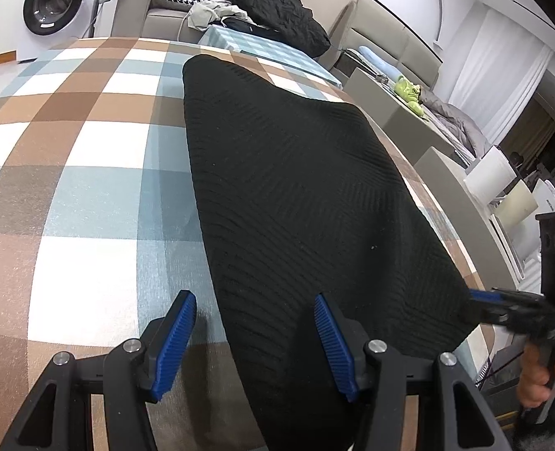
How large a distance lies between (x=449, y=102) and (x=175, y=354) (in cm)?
488.8

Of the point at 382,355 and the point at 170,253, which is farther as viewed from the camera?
the point at 170,253

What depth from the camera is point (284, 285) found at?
0.14m

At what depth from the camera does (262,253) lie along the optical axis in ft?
0.49

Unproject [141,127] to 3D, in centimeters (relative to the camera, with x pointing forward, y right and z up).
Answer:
(20.9, -13.0, 9.7)

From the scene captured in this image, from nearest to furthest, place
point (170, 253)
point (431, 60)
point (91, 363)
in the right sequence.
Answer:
1. point (91, 363)
2. point (170, 253)
3. point (431, 60)

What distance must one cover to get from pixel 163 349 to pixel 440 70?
4.91m

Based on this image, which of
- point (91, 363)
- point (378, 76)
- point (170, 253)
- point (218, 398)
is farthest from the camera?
point (378, 76)

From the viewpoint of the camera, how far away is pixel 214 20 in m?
1.17

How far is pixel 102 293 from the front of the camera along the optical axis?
0.12 metres

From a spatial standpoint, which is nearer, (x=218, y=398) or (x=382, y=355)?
(x=382, y=355)

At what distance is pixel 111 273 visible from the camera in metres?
0.12

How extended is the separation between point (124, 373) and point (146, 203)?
0.439 ft

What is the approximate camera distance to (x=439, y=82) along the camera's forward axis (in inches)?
125.61

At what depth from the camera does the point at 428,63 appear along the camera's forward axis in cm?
291.0

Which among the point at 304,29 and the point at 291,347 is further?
the point at 304,29

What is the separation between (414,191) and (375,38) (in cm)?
328.5

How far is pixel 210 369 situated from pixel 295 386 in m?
0.05

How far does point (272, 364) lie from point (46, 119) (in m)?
0.30

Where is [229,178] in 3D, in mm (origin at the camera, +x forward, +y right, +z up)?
(172, -32, 32)

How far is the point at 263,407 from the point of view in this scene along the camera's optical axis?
10.5 centimetres

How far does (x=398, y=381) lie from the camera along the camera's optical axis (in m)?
0.06

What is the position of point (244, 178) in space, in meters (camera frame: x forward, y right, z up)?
(0.179, -0.024, 0.034)
